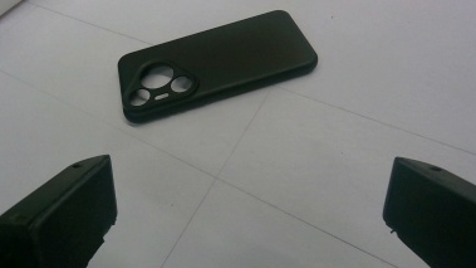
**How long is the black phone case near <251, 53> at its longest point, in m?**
0.164 m.

